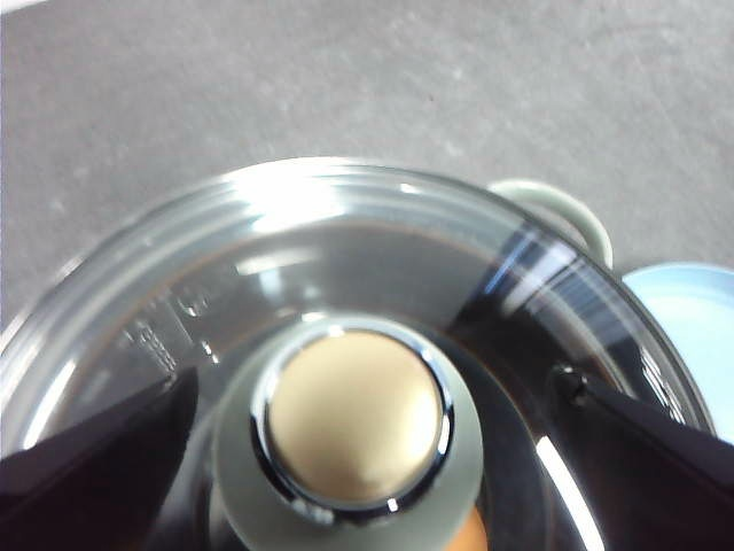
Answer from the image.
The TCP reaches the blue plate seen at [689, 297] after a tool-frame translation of 21.1 cm right, 6.5 cm down and 20.9 cm forward.
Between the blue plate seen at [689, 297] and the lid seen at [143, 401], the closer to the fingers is the lid.
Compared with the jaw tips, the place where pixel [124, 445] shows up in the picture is lower.
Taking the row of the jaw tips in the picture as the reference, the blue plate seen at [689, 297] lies above it.
